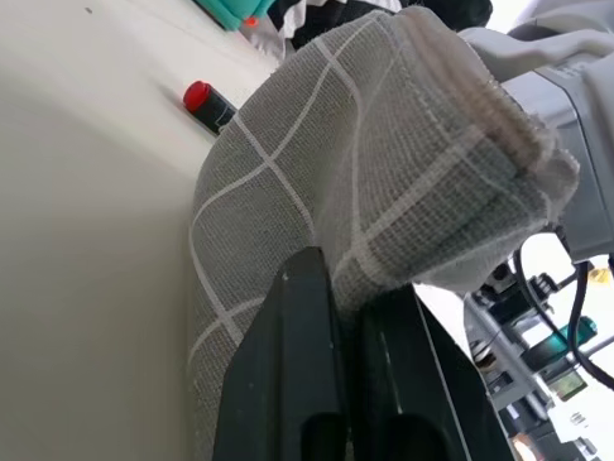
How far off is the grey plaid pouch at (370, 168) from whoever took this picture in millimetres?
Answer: 70 millimeters
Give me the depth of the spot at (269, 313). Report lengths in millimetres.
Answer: 67 millimeters
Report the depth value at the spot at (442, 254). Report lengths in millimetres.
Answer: 65 millimeters
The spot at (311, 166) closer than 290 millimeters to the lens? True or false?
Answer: True
